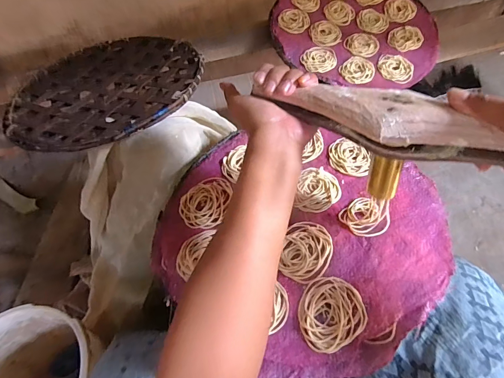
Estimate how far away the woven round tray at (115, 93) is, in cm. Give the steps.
Edges: (2, 128), (203, 60)
Physical size: about 38.4 cm
Size in pixels = sqrt((203 - 2)^2 + (128 - 60)^2) = 212 px
Focal length: about 330 px
Distance = focal length * physical size / size in pixels = 330 * 38.4 / 212 = 59.8 cm
